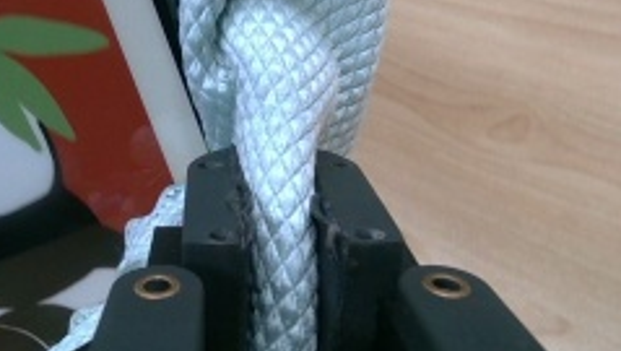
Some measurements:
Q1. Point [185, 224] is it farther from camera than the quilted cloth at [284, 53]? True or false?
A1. False.

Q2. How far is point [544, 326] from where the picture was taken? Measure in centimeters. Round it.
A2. About 18 centimeters.

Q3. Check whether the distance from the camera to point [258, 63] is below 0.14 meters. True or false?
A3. True.

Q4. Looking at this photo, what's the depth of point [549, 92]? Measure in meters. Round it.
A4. About 0.23 meters.

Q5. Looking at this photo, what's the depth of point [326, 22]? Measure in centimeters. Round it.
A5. About 12 centimeters.

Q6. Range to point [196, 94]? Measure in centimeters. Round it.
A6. About 11 centimeters.

